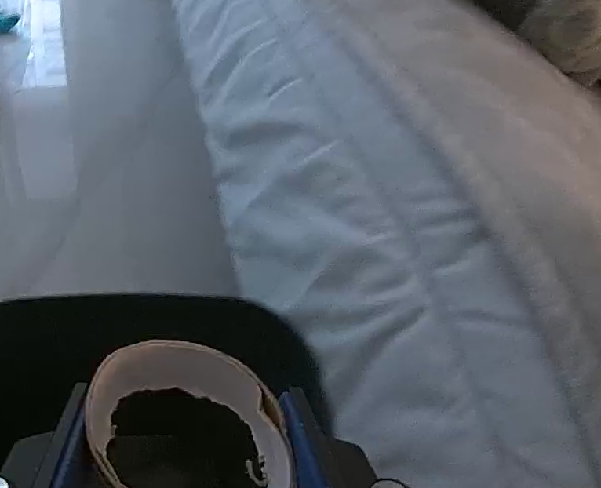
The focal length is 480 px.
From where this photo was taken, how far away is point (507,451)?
16.2 centimetres.

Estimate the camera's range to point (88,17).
88.9 centimetres.

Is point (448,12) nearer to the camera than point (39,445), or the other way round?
Point (39,445).

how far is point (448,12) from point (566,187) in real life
13.8 centimetres.

